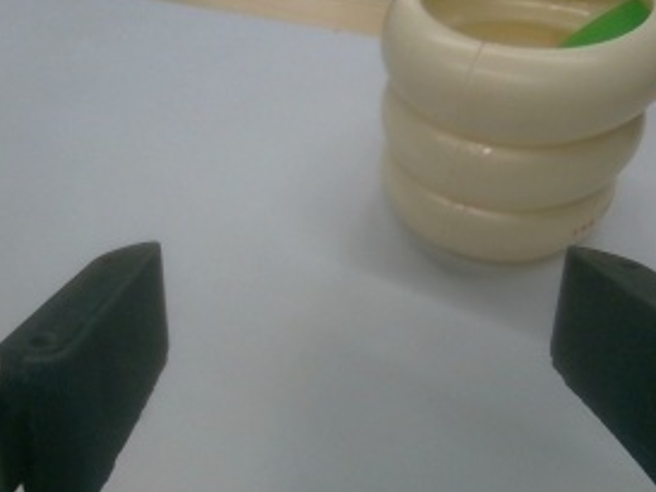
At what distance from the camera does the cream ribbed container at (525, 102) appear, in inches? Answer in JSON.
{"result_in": 6.4}
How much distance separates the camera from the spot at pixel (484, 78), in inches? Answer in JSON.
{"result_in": 6.4}
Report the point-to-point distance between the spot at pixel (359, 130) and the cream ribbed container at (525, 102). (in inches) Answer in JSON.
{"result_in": 5.7}
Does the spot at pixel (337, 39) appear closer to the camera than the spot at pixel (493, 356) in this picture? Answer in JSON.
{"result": false}
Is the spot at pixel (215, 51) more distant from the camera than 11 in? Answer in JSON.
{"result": true}
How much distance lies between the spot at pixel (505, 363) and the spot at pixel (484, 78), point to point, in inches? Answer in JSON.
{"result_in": 4.3}
